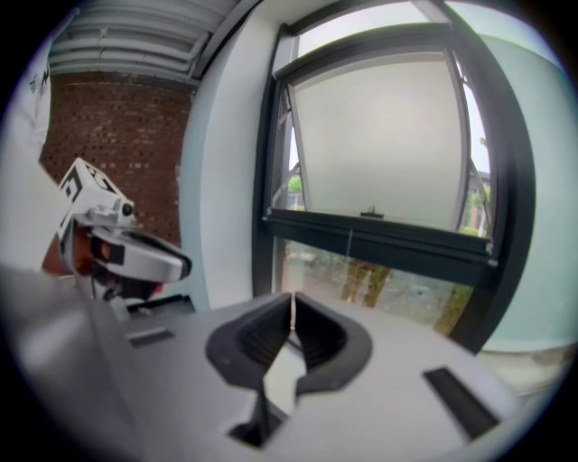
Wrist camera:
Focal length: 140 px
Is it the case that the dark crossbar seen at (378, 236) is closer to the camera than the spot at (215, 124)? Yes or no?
Yes.
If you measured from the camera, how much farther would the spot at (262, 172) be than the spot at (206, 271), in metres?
0.098 m.
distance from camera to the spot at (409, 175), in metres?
0.455 m.
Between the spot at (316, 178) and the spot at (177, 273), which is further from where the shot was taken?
The spot at (316, 178).
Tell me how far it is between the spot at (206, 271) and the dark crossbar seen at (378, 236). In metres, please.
0.656 m.
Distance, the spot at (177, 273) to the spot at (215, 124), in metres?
0.596 m.
